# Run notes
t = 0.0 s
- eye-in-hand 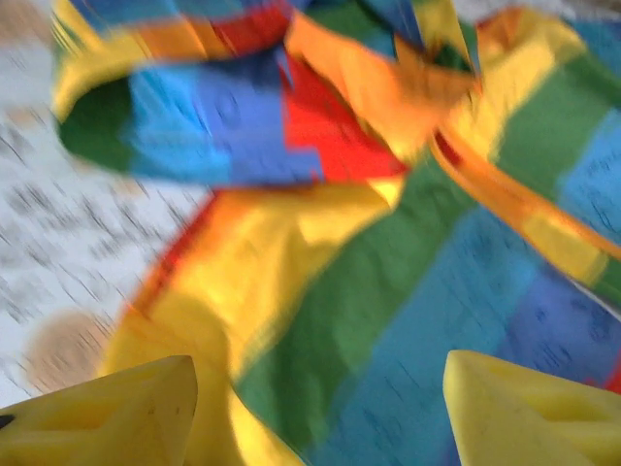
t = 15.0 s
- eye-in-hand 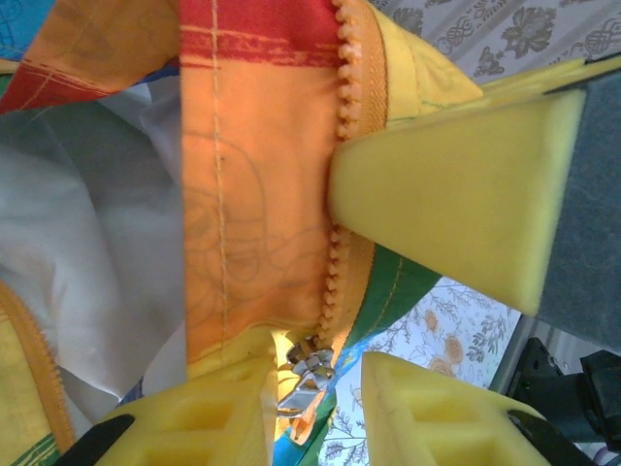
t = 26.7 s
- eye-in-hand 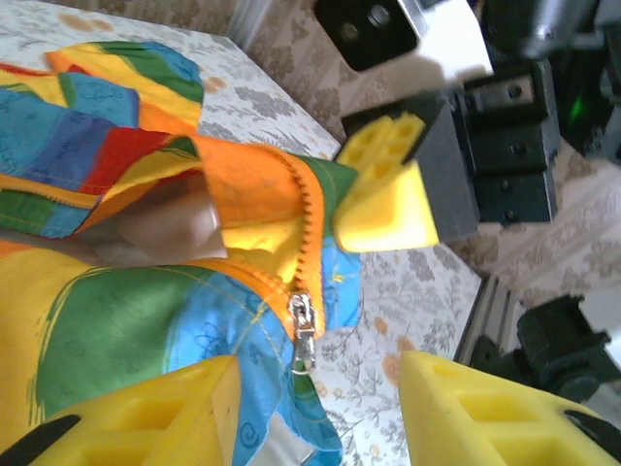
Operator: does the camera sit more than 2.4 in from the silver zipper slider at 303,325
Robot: Yes
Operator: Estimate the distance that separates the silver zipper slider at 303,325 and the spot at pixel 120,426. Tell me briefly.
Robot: About 2.8 in apart.
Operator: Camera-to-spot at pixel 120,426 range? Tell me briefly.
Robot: Roughly 2.6 in from the viewpoint.
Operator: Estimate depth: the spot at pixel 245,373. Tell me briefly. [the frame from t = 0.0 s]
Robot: 6.8 in from the camera.
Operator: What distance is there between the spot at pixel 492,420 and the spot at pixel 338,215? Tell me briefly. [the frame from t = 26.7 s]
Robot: roughly 3.4 in
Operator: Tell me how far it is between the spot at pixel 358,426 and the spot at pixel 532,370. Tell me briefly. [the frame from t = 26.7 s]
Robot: I get 7.5 in.
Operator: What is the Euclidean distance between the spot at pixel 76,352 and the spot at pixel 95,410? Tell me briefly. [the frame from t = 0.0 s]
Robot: About 5.0 in.
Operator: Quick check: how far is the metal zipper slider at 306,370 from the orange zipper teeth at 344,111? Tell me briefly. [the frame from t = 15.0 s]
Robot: 2.3 in
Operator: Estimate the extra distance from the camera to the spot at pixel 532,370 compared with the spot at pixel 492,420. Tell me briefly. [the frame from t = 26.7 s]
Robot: My estimate is 12.0 in.
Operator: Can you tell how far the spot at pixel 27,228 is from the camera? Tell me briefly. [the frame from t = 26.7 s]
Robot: About 10.0 in.
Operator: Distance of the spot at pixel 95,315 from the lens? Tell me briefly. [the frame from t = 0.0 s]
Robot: About 7.2 in from the camera.
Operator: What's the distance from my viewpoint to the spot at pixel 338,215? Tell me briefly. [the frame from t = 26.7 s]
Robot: Somewhere near 5.6 in.
